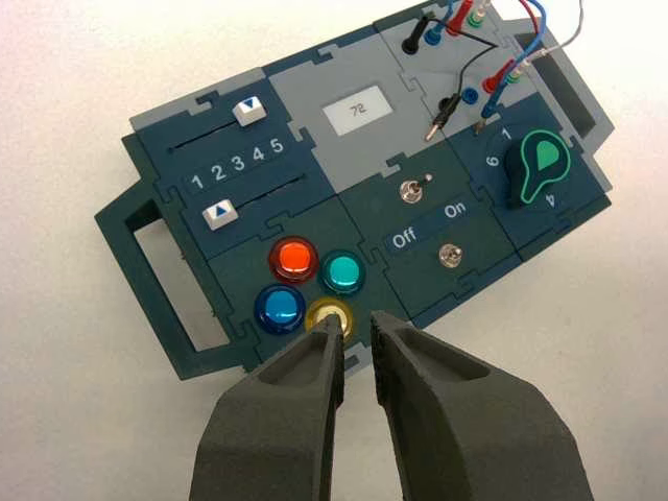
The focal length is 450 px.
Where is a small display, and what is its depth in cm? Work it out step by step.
Pixel: (358, 112)
Opposite edges: (351, 95), (365, 125)
Apparent size = sqrt((365 - 351)^2 + (125 - 95)^2) = 33 px
Physical size ≈ 2.5 cm
Depth = focal length * physical size / apparent size = 450 * 2.5 / 33 = 34.1 cm
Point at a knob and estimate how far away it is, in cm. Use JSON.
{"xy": [535, 164], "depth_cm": 32.7}
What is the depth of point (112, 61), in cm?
39.4
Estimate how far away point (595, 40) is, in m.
0.509
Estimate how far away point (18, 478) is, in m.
0.317
